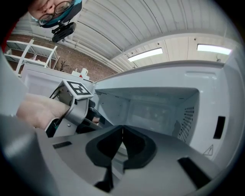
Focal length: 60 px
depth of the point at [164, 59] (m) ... 1.49
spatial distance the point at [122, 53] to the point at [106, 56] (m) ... 0.87
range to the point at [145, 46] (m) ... 1.26
